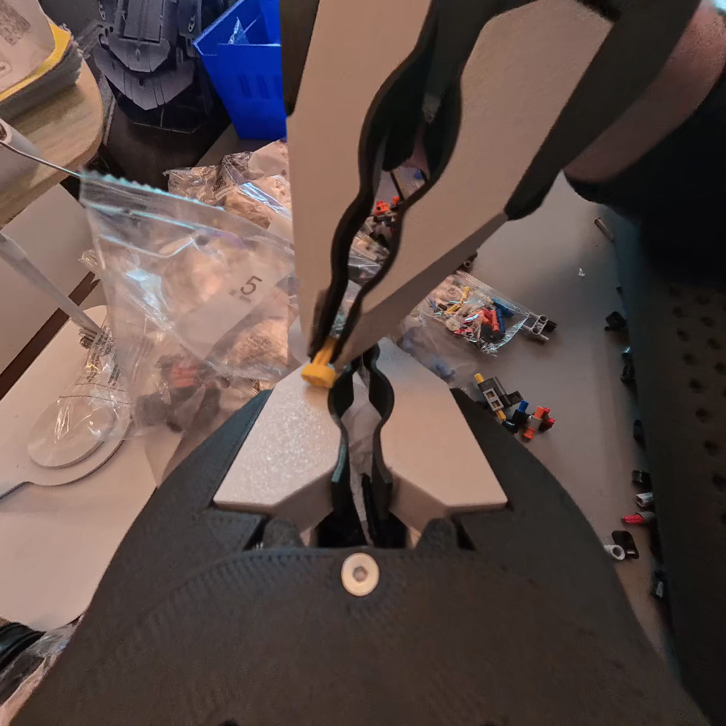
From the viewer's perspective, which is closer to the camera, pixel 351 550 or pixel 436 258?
pixel 351 550

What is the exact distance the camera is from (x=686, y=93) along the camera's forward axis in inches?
5.91

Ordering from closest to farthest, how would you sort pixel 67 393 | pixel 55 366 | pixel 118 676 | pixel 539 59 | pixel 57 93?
pixel 118 676 < pixel 539 59 < pixel 57 93 < pixel 67 393 < pixel 55 366

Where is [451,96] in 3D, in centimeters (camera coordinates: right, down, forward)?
(2.1, -6.4, 7.3)

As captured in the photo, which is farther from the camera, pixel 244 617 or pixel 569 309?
pixel 569 309

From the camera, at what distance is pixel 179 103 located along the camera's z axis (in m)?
0.379

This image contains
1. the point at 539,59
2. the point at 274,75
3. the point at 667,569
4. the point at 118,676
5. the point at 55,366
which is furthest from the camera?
the point at 274,75

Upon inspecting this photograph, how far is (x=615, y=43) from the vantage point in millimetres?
65

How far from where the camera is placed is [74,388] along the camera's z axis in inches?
8.83

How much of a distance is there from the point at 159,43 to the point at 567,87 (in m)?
0.485

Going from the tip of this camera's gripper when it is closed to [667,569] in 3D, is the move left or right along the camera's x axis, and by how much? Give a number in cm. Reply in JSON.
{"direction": "right", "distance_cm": 17.6}

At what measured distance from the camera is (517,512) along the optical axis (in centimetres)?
6.2

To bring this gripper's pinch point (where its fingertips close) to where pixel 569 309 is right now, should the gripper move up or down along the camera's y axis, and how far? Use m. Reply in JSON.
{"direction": "up", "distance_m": 0.033}

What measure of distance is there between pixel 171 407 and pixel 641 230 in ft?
1.439

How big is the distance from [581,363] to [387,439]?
0.249 meters

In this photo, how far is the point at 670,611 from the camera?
17.1 cm

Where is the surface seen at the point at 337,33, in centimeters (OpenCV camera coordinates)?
(-0.6, -7.5, 6.9)

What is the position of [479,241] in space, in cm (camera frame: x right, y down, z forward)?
(3.1, -3.2, 8.0)

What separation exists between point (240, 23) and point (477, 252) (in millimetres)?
461

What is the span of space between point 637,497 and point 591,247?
240mm

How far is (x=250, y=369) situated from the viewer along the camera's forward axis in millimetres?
211

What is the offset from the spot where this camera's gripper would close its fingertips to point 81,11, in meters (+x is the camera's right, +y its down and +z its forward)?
(-0.248, -0.294, 0.117)

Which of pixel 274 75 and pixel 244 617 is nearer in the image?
pixel 244 617

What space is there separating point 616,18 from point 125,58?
45.1cm

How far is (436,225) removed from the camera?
0.077 metres

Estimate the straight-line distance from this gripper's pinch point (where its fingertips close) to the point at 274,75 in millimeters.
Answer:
401

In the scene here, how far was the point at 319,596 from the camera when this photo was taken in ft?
0.153
